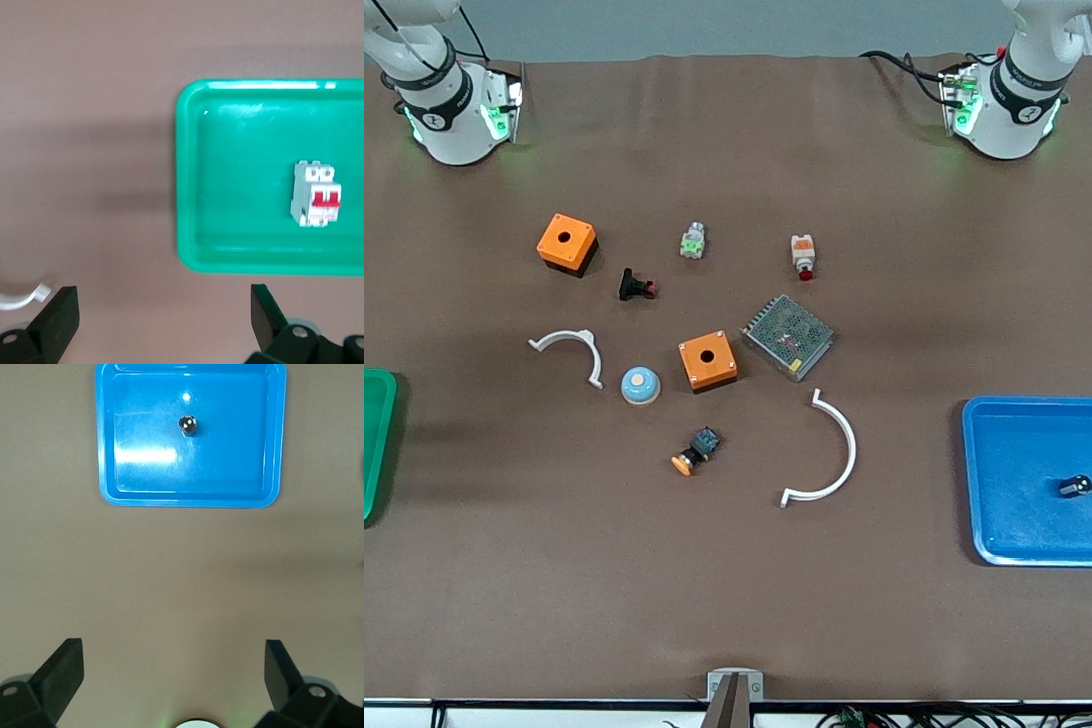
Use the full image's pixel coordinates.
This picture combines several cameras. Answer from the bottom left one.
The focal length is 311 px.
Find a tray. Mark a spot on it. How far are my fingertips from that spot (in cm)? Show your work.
Where the fingertips would meet: pixel (173, 656), depth ≈ 16.4 cm
Tray: pixel (192, 499), depth ≈ 58.2 cm
Forward = object depth - fingertip depth = 58.2 - 16.4 = 41.8 cm
Right of the fingertips ≈ 0.8 cm
Down from the fingertips ≈ -13.8 cm
Straight-line distance = √(forward² + right² + down²) = √(41.8² + 0.8² + (-13.8)²) = 44.0 cm
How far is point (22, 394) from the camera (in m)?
0.573
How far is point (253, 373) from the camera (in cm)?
55.4
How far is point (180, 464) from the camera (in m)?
0.590
